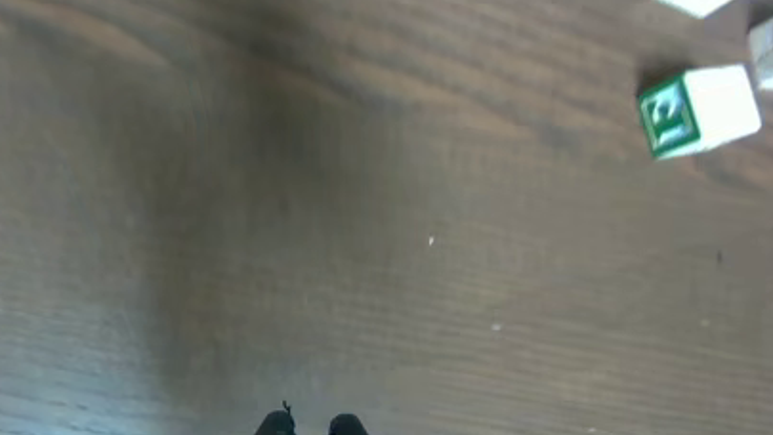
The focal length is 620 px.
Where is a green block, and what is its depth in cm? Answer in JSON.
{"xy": [665, 103], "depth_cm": 26.8}
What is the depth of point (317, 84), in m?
0.256
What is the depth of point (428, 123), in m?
0.262
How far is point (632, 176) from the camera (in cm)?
27.7
